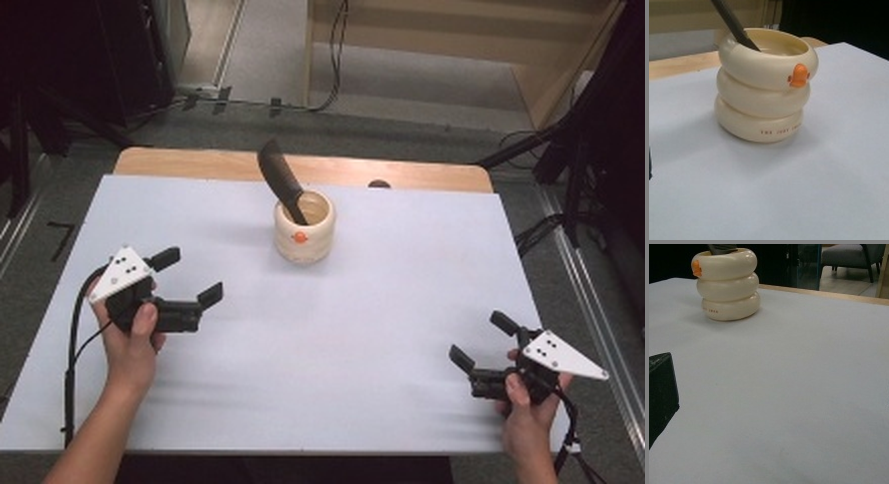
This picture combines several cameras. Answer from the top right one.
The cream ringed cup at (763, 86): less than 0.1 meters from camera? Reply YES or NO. NO
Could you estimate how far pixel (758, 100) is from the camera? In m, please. approximately 0.267 meters
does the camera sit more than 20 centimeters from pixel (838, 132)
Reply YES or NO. YES
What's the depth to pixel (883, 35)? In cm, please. approximately 126.6 centimeters
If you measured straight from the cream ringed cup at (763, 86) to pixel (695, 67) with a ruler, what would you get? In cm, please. approximately 25.7 centimeters
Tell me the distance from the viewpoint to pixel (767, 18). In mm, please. approximately 1926 millimeters
